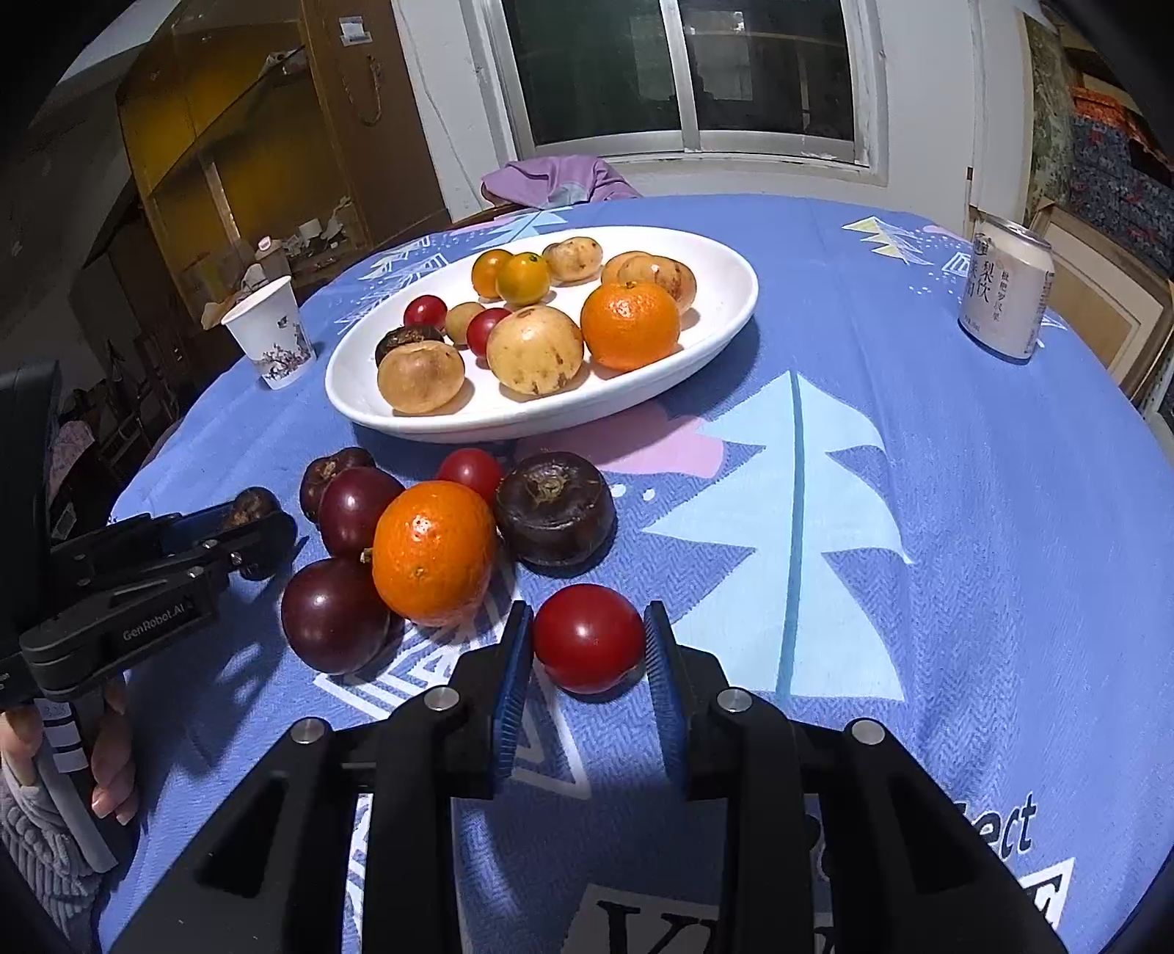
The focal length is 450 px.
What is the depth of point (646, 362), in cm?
19.4
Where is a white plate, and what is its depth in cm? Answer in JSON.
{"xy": [560, 409], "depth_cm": 15.8}
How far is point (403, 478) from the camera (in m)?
0.20
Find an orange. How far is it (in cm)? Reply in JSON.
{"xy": [434, 548], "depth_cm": 12.2}
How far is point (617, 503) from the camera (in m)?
0.17
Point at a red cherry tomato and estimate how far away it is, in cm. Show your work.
Location: (588, 634)
Endpoints: (548, 598), (625, 675)
Apparent size = sqrt((625 - 548)^2 + (675 - 598)^2) = 109 px
Real size ≈ 2.8 cm
Distance from the camera = focal length * real size / apparent size = 450 * 2.8 / 109 = 11.6 cm
